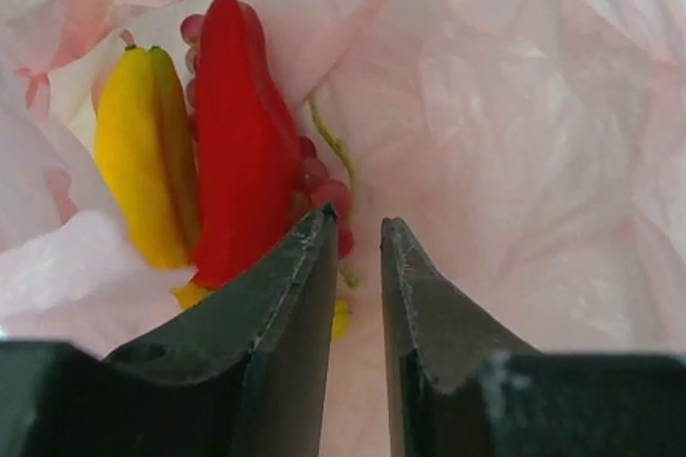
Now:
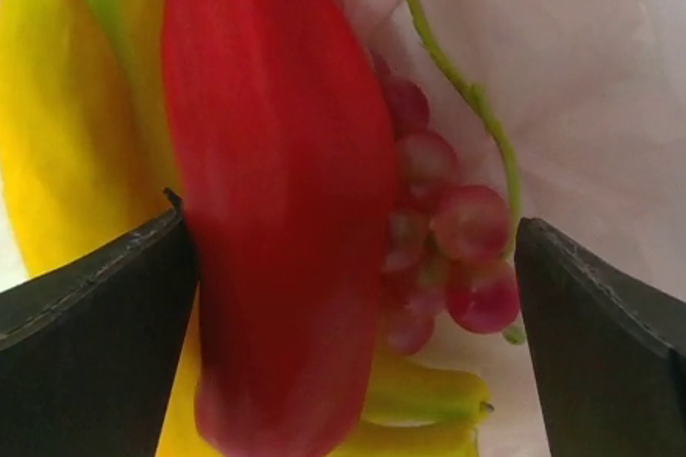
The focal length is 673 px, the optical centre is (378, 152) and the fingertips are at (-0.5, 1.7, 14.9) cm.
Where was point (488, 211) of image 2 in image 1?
[340, 191]
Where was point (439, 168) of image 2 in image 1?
[318, 173]
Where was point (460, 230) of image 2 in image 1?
[325, 199]
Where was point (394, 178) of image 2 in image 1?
[296, 176]
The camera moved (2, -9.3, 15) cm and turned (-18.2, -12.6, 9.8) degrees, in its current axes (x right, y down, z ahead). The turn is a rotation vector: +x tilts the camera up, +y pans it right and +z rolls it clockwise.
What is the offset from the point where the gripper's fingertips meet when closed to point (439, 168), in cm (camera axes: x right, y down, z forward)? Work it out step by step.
Match in image 1: (318, 173)
Lens distortion: small
With the camera's turn undone = (318, 173) rotated by (18.2, 12.6, -9.8) degrees = (453, -49)
Shift in y = -49 - 168 = -217 px
Pixels from centre = -49 - 152 = -201 px
Depth = (focal length × move down - pixels from centre × move ahead) / shift = (673 × (-9.3) - (-201) × 15) / (-217) = (-6258.9 - (-3015)) / (-217) = -3243.9 / (-217) = 14.9 cm
Right of the camera = (x - centre x) × depth / focal length = (439 - 378) × 14.9 / 673 = 1.4 cm
Down from the camera = (y - centre y) × depth / focal length = (168 - 152) × 14.9 / 673 = 0.4 cm
From the fingertips = (right, down, depth) - fingertips = (1.4, 0.4, 14.9) - (-0.5, 1.7, 14.9) = (1.9, -1.3, 0.0) cm
If I closed now, would that point be between the fingertips? maybe
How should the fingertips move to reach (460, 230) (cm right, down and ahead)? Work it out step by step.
Match in image 1: (325, 199)
Lens distortion: small
With the camera's turn undone = (325, 199) rotated by (18.2, 12.6, -9.8) degrees = (465, -23)
Shift in y = -23 - 230 = -253 px
Pixels from centre = -23 - 152 = -175 px
Depth = (focal length × move down - pixels from centre × move ahead) / shift = (673 × (-9.3) - (-175) × 15) / (-253) = (-6258.9 - (-2625)) / (-253) = -3633.9 / (-253) = 14.4 cm
Right of the camera = (x - centre x) × depth / focal length = (460 - 378) × 14.4 / 673 = 1.8 cm
Down from the camera = (y - centre y) × depth / focal length = (230 - 152) × 14.4 / 673 = 1.7 cm
From the fingertips = (right, down, depth) - fingertips = (1.8, 1.7, 14.4) - (-0.5, 1.7, 14.9) = (2.3, 0.0, -0.5) cm
If I closed now, would that point be between the fingertips? maybe
